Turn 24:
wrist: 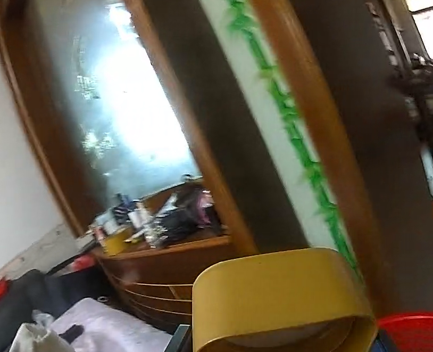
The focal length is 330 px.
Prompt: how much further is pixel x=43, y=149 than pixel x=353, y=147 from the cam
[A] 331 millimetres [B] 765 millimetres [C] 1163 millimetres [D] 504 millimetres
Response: C

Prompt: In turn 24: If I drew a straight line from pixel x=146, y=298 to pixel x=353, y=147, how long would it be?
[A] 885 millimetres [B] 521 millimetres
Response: A

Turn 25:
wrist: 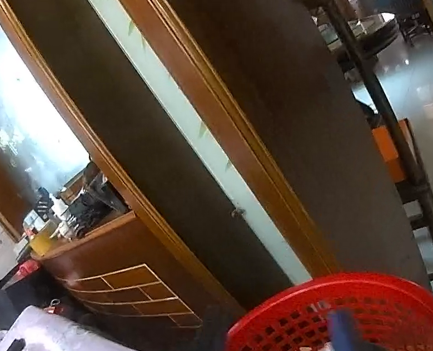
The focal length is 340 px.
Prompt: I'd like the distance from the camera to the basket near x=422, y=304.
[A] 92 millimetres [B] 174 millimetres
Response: B

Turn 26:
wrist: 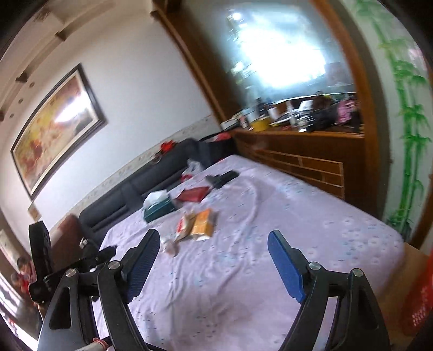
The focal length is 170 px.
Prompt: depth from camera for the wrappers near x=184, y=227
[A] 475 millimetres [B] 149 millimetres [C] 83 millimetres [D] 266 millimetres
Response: A

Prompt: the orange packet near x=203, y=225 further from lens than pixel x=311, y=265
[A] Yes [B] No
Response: A

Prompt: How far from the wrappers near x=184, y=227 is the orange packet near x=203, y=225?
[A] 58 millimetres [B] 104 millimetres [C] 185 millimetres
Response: A

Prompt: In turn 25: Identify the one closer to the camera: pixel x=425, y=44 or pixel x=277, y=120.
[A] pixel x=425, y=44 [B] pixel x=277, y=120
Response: B

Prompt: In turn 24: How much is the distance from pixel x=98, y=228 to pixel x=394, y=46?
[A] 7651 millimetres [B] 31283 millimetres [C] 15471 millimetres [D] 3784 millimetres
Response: D

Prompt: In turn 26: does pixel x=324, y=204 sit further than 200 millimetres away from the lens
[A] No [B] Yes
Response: B

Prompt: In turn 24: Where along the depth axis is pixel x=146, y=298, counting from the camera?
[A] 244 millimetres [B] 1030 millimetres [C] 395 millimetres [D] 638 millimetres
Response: B

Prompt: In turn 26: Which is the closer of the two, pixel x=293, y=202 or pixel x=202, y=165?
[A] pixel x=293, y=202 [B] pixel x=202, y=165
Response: A

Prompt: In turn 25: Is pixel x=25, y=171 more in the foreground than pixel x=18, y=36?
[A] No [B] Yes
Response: A

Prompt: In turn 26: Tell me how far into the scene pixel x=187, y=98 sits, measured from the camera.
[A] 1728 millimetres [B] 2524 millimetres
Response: A

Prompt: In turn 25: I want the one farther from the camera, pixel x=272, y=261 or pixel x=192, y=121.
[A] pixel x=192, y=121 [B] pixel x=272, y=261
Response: B

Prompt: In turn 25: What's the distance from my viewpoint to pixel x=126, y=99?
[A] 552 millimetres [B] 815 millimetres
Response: A

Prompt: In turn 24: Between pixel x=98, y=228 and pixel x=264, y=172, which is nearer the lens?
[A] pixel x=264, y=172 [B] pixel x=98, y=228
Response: A

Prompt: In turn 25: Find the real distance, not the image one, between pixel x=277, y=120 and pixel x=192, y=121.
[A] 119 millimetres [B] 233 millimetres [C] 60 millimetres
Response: B

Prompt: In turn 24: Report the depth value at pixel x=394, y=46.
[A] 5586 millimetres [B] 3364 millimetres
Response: B

